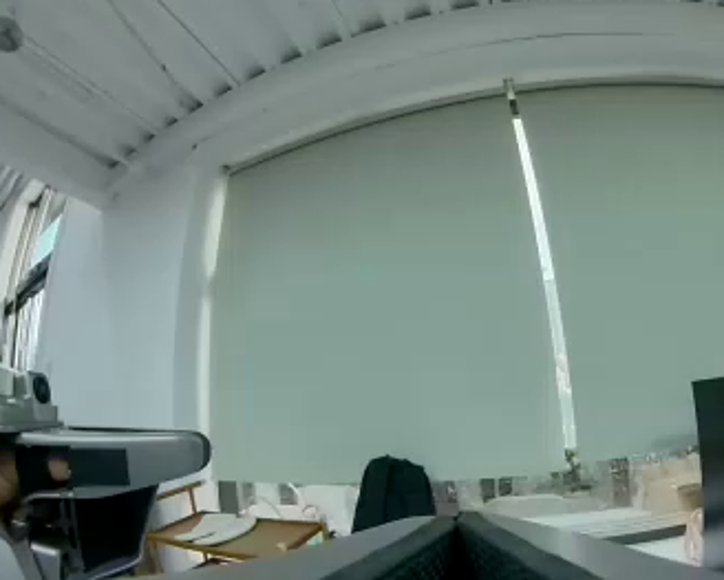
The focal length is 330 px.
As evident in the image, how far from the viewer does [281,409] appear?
1513 millimetres

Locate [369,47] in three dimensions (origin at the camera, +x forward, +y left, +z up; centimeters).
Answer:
(163.3, 2.8, 127.9)

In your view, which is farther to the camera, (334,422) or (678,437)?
(334,422)

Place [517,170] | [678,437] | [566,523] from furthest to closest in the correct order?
[517,170] > [566,523] > [678,437]

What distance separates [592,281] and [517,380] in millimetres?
498

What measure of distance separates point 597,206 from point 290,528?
1.73 metres

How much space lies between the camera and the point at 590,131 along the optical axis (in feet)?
4.16

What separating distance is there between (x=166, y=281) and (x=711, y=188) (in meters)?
2.74

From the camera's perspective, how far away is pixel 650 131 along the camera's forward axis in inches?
44.81

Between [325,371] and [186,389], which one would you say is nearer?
[325,371]

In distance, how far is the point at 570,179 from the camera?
123.9cm

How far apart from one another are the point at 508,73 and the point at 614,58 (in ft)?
1.83

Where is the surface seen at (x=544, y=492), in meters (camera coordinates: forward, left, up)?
(1.065, -0.724, -0.850)

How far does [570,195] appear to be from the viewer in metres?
1.22

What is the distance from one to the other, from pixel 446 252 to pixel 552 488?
1.12 metres

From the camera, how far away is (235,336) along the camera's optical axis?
1769 millimetres

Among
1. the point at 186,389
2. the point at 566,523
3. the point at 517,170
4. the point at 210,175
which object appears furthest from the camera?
the point at 210,175

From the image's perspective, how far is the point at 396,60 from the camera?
1.59m

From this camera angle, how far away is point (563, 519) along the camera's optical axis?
99.0 centimetres

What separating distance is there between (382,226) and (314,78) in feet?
3.10

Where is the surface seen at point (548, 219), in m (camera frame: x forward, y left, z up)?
(1.228, -0.750, 0.320)

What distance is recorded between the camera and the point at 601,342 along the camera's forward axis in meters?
0.99
